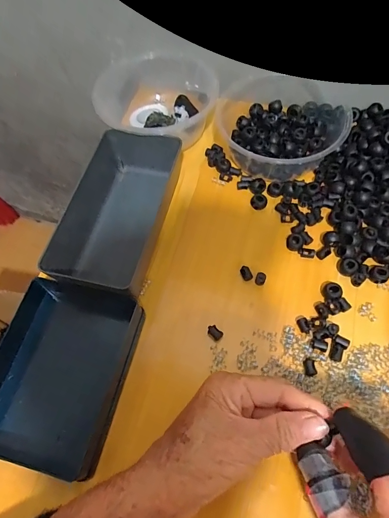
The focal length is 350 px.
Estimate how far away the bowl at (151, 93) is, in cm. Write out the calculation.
Endpoints: (97, 77), (212, 111)
Physical size ≈ 15.2 cm
Size in pixels = √((212 - 97)² + (111 - 77)²) = 120 px
Depth = focal length · physical size / size in pixels = 350 · 15.2 / 120 = 44.3 cm
